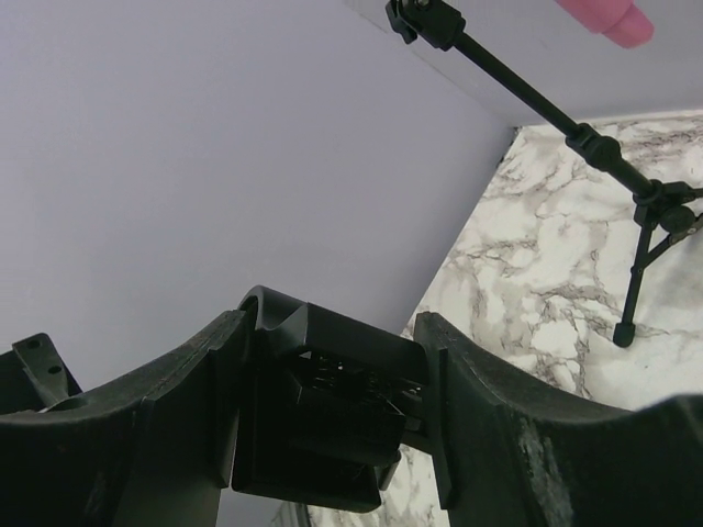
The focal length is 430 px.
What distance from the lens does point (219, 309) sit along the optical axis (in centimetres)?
65.7

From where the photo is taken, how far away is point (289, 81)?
1.984ft

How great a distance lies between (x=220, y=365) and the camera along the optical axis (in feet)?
0.371

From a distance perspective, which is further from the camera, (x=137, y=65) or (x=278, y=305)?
(x=137, y=65)

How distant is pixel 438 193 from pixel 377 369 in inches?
24.39

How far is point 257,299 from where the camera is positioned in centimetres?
16.4

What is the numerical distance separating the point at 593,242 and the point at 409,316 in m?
0.352

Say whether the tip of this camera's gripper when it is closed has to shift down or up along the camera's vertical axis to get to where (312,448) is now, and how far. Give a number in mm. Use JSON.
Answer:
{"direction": "down", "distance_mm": 29}

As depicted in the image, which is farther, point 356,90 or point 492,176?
point 492,176

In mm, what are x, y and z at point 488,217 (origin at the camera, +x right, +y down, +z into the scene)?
(195, -70, 629)

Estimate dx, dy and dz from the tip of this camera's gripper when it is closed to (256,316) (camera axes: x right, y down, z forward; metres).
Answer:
(-0.029, -0.002, 0.005)

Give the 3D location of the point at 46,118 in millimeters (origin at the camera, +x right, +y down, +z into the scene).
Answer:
(-388, -186, 537)

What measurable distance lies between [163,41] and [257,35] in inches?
4.78

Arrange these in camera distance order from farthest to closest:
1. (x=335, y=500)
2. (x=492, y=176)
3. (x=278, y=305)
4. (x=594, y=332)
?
(x=492, y=176) → (x=594, y=332) → (x=278, y=305) → (x=335, y=500)

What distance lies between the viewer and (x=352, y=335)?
115mm

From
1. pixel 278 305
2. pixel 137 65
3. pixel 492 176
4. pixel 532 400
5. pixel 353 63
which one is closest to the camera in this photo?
pixel 532 400

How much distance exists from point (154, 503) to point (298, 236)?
59.2 centimetres

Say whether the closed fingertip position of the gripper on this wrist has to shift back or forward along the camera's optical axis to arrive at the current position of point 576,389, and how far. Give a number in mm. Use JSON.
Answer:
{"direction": "forward", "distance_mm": 244}

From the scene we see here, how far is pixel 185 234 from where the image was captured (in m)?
0.618

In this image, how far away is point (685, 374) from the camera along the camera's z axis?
0.321 meters

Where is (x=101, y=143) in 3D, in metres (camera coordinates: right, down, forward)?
(-0.333, -0.161, 0.562)

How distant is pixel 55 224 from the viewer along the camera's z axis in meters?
0.568

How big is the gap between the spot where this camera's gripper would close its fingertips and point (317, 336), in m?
0.039

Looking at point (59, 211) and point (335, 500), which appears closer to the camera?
point (335, 500)

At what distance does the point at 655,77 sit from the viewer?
0.410 metres

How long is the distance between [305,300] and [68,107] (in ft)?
1.349

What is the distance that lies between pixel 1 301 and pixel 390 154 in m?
0.581
